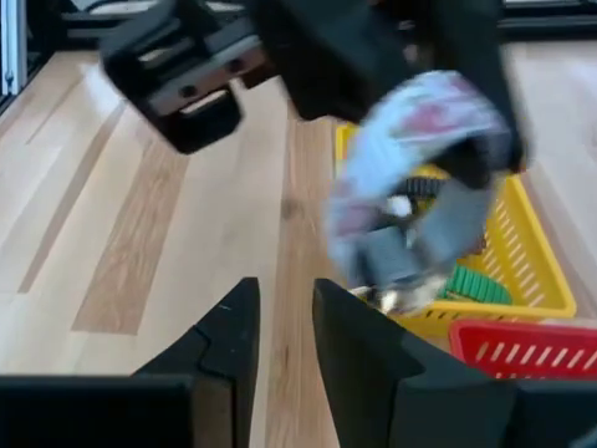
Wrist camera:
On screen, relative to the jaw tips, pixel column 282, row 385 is lower.
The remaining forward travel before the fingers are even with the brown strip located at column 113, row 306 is 143 millimetres.
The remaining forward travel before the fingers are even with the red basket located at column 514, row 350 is 67 millimetres.
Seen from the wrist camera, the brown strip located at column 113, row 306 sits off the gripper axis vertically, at 94 millimetres down.
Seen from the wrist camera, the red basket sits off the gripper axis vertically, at 71 millimetres down.
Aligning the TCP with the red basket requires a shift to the right.
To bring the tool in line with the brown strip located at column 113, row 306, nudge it left.
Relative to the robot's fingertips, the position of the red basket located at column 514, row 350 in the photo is lower.
